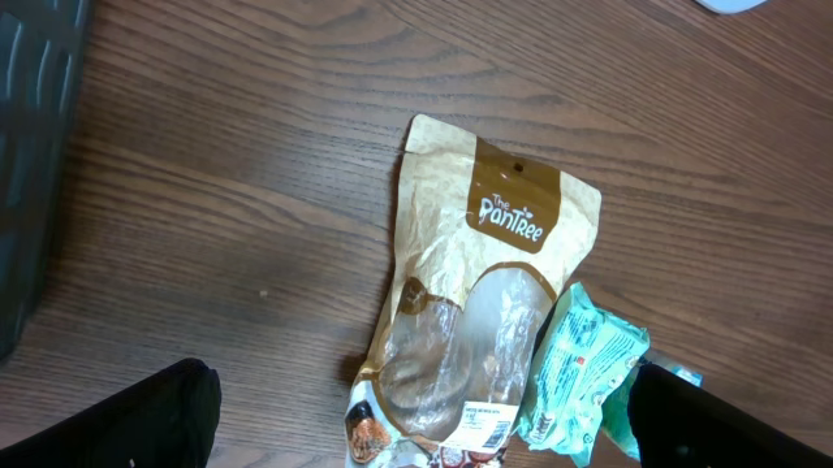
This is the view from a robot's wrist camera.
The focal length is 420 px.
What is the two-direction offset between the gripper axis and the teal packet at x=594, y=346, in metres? right by 0.124 m; down by 0.129 m
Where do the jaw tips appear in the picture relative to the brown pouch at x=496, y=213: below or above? below
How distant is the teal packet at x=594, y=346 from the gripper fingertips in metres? 0.240 m
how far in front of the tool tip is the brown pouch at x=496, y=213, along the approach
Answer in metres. 0.171 m
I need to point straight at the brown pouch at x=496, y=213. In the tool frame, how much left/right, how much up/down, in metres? right by 0.049 m; down by 0.032 m
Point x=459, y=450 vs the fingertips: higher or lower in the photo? lower
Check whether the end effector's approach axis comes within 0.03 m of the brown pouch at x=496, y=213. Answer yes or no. no
